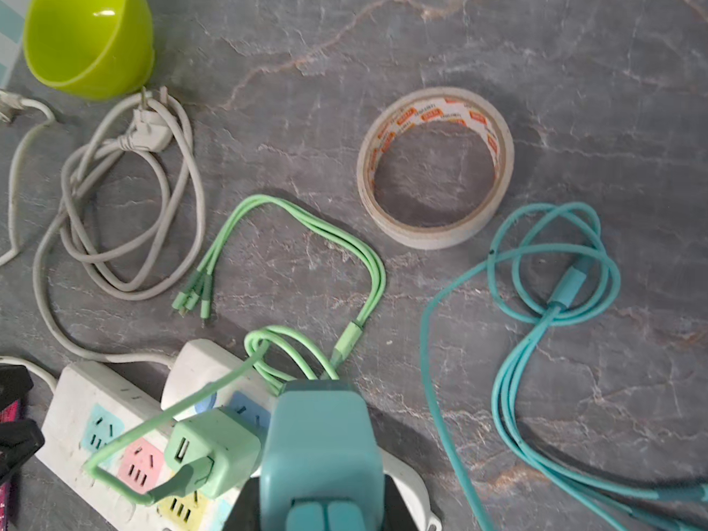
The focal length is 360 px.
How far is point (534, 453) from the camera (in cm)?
20.6
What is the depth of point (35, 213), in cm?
36.5
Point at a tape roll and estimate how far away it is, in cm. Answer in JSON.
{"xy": [432, 104], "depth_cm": 22.8}
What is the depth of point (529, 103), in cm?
22.6
